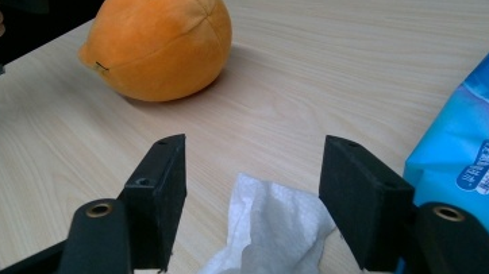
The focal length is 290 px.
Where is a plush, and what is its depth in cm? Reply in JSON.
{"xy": [157, 46], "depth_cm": 23.7}
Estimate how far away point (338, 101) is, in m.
0.241
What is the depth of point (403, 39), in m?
0.283
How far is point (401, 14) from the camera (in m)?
0.316
